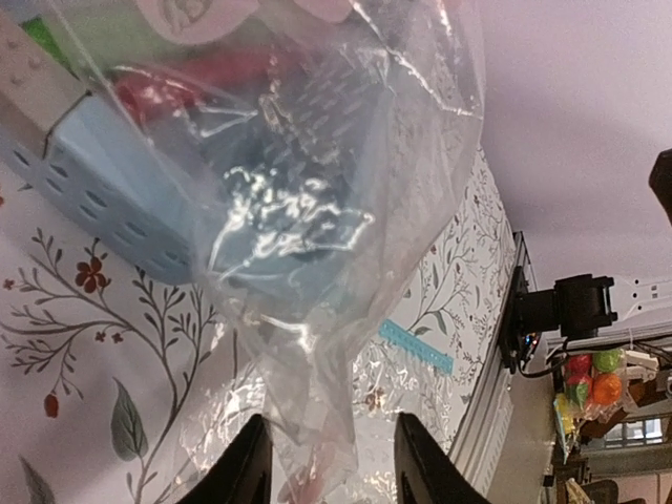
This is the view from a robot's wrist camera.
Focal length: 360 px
**Question:** I want to know how far the point at 515,254 is from the camera. Answer in a sentence.
**Answer:** Relative to the camera, the point at 515,254 sits at a depth of 0.572 metres.

**Question:** Please determine how far apart the point at 564,286 and the point at 562,381 are. Answer in a sentence.
**Answer:** The estimated distance from the point at 562,381 to the point at 564,286 is 0.446 metres.

**Question:** Depth check: which is nearer the camera, the point at 494,62 or the point at 137,370? Answer in a sentence.
**Answer:** For the point at 494,62 versus the point at 137,370, closer to the camera is the point at 137,370.

**Question:** How far apart are the point at 494,62 and the point at 339,399 in real space, point to point? Answer in a sentence.
**Answer:** A string stretched from the point at 494,62 to the point at 339,399 would measure 0.594 metres.

**Question:** Judging by depth only, is the point at 339,399 nearer to the viewer than the point at 564,286? (yes/no)
**Answer:** Yes

**Question:** If I'm looking through this camera, how far away is the point at 562,381? Answer in a sentence.
**Answer:** Measured from the camera, the point at 562,381 is 0.693 metres away.

